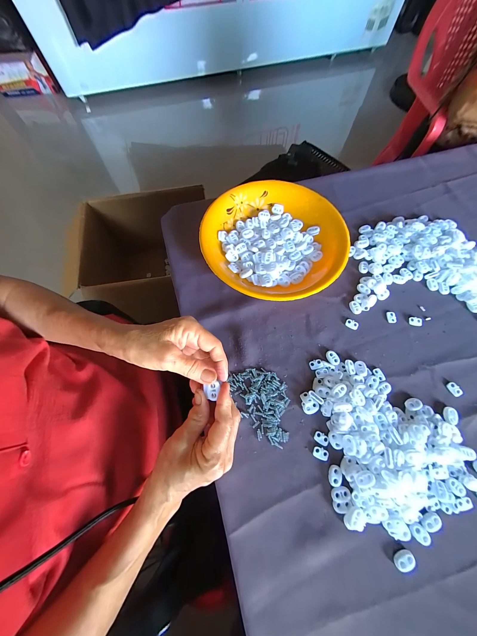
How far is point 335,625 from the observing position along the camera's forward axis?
0.737 ft

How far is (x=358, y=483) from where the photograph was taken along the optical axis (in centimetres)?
25.5

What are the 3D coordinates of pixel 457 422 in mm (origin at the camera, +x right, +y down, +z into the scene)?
(292, 139, 290)

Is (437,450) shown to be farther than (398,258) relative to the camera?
No

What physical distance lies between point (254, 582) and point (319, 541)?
0.271ft

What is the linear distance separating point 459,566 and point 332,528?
0.143 meters

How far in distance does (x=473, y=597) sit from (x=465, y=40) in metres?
1.318

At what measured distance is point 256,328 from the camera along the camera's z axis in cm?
33.9

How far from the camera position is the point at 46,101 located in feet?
5.672

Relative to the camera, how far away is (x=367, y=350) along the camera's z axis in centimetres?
33.2

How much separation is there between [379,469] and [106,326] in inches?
13.89

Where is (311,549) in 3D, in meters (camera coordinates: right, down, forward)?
(0.083, 0.263, 0.247)

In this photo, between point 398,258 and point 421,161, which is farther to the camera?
point 421,161

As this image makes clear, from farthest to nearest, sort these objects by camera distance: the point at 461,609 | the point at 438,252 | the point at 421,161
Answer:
the point at 421,161 → the point at 438,252 → the point at 461,609

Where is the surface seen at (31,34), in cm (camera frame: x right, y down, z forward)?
(-129.8, -177.2, 136.3)

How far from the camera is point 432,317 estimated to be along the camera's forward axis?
352 mm

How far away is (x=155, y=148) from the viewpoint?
2060 mm

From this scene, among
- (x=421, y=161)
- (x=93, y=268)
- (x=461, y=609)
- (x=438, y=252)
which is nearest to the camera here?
(x=461, y=609)

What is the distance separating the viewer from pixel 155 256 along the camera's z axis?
126.6cm

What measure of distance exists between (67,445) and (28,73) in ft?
9.149

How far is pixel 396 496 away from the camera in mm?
253

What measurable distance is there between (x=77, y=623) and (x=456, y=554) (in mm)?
393
